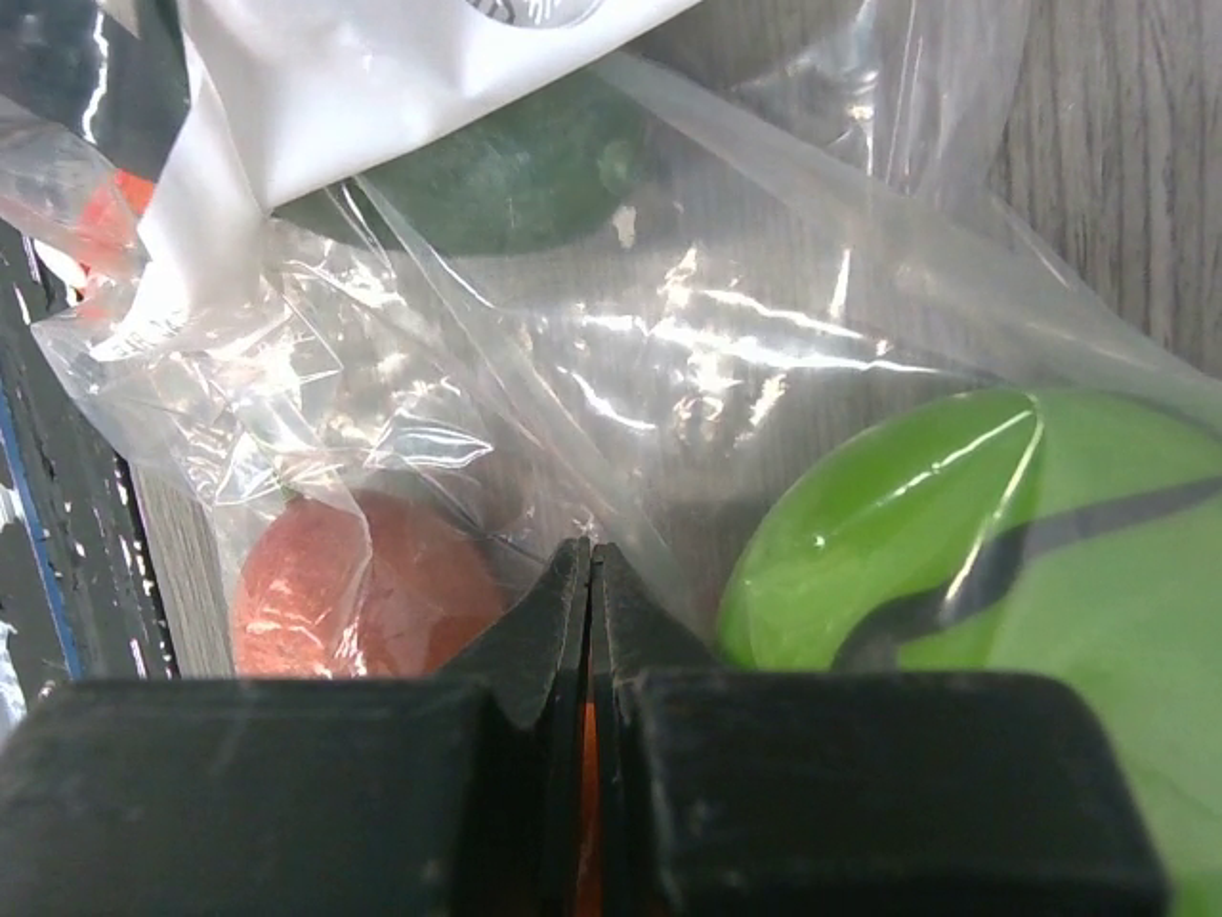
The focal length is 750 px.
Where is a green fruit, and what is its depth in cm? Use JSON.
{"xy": [527, 180], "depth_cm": 15.7}
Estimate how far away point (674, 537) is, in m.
0.164
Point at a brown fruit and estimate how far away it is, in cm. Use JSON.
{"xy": [329, 606], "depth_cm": 14.8}
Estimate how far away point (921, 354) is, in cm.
13.3
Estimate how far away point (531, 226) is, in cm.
16.0
